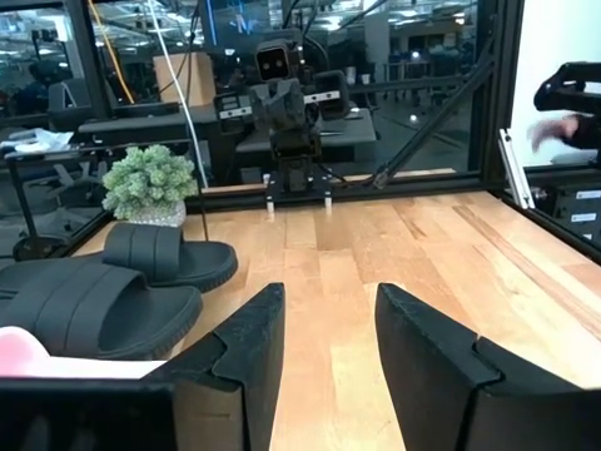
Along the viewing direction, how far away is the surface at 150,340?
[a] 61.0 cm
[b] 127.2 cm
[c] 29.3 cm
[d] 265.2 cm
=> c
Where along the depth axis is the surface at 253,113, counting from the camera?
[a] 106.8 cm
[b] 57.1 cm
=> b
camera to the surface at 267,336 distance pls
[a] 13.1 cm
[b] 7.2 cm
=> b
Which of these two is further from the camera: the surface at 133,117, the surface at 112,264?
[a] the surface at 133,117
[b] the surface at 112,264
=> a
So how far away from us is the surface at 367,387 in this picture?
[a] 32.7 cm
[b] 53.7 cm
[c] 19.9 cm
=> a
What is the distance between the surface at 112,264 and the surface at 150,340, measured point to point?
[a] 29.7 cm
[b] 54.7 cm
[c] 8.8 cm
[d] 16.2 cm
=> c
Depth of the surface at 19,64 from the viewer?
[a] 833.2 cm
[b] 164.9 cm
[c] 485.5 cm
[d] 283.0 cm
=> d
